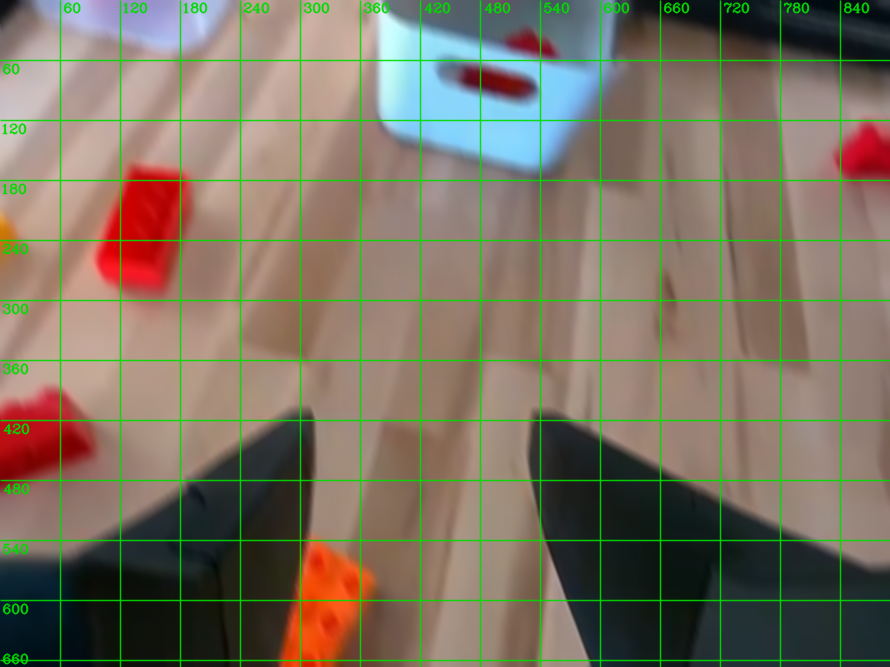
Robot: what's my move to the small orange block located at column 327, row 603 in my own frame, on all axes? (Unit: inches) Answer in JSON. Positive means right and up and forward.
{"right_in": -1.2, "up_in": -4.7, "forward_in": 3.4}
